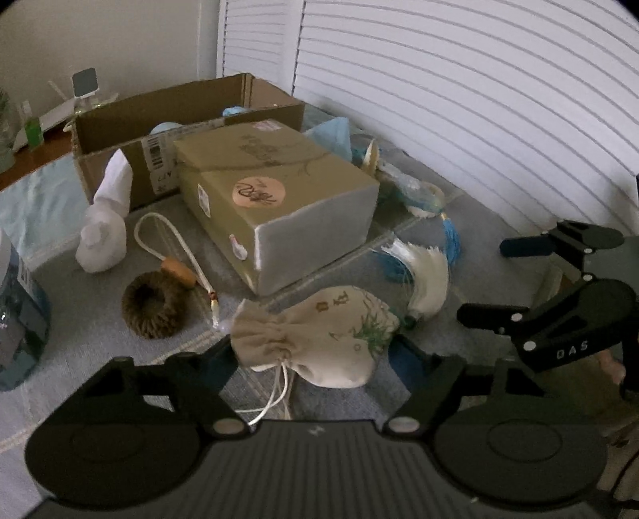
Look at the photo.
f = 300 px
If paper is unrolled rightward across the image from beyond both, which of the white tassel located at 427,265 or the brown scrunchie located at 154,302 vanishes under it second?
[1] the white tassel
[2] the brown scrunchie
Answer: 1
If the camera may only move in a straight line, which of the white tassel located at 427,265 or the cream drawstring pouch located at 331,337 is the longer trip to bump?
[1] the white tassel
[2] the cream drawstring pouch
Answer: 1
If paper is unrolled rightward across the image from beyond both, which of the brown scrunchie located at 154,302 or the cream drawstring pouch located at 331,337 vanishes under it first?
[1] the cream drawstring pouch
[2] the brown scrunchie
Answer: 2
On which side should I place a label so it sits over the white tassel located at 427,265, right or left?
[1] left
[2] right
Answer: 2
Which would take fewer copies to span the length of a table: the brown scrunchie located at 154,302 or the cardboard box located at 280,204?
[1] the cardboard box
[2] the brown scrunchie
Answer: 1
